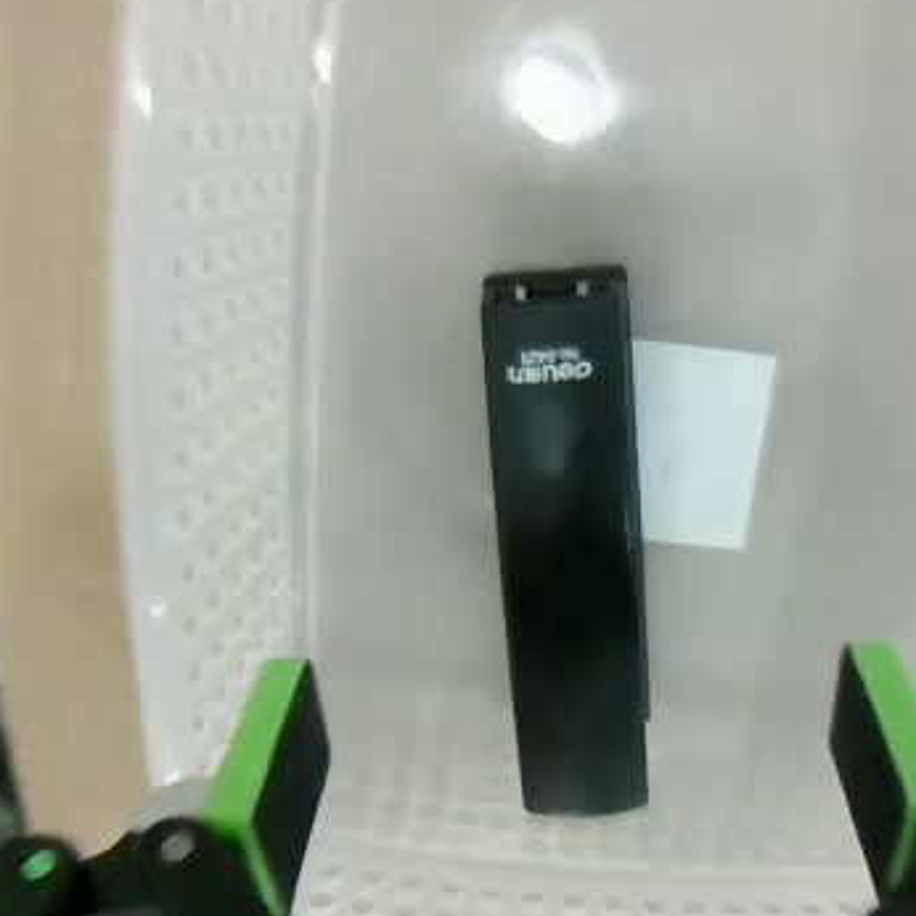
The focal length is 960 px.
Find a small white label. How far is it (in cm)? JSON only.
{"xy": [705, 443], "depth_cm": 23.0}
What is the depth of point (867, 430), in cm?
22.8
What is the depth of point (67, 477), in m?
0.240
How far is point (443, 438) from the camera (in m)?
0.233
